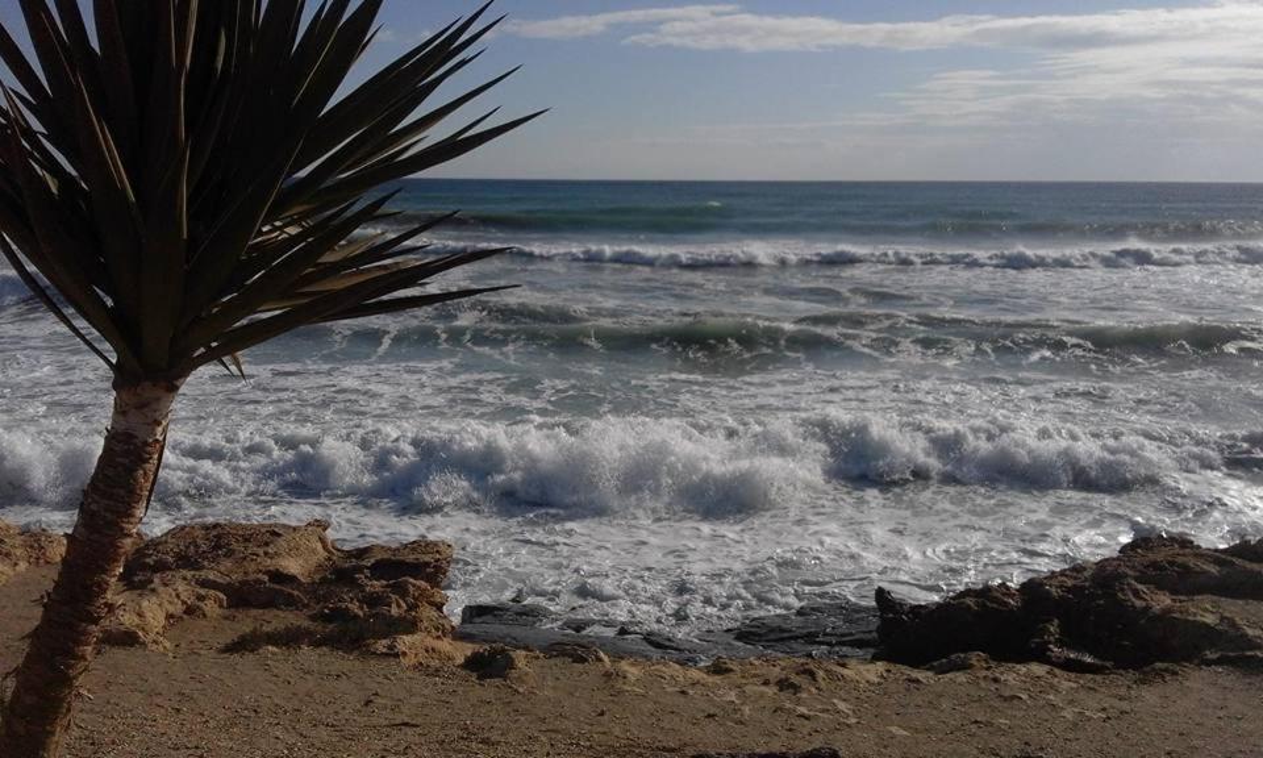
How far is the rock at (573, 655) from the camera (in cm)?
613.3
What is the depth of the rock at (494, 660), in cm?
577.3
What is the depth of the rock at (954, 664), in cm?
614.8
